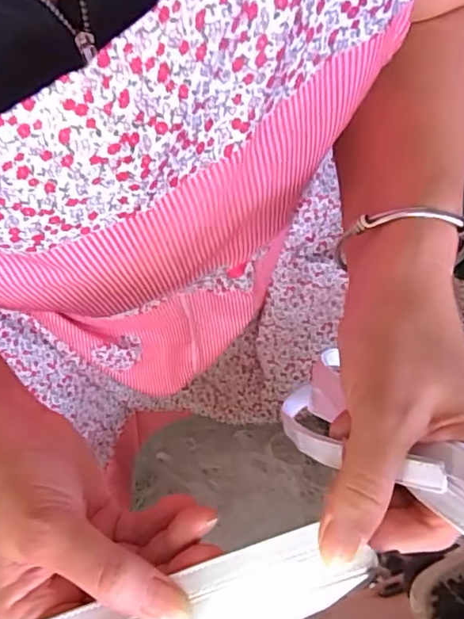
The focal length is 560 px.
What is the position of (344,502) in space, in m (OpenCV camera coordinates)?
(0.045, 0.077, 0.224)

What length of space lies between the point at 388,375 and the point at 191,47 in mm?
143

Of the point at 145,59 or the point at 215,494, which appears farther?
the point at 215,494

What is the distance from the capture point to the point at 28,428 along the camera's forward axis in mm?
266

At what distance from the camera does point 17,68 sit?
8.21 inches

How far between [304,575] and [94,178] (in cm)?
17.7

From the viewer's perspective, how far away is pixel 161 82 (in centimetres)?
19.7

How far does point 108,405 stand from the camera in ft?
1.916

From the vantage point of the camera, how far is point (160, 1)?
18.2 cm

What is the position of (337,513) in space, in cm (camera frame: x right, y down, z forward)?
(4.3, 8.3, 22.5)

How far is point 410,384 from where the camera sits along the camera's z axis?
0.228m

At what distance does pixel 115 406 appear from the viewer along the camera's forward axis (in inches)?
23.25

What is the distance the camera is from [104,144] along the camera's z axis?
20.1 cm

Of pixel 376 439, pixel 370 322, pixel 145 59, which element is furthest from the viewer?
pixel 370 322

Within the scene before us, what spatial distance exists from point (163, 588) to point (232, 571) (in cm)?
3.0

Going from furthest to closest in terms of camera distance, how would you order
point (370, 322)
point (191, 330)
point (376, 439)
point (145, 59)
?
1. point (191, 330)
2. point (370, 322)
3. point (376, 439)
4. point (145, 59)

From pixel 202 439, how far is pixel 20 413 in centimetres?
55.9

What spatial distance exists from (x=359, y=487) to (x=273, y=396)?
0.384m

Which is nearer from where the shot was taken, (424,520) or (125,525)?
(424,520)

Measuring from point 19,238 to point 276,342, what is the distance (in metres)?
0.392

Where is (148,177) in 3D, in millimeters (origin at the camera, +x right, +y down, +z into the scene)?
(-33, -52, 224)

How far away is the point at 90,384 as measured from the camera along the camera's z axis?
0.553 meters

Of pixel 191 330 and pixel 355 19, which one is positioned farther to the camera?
pixel 191 330
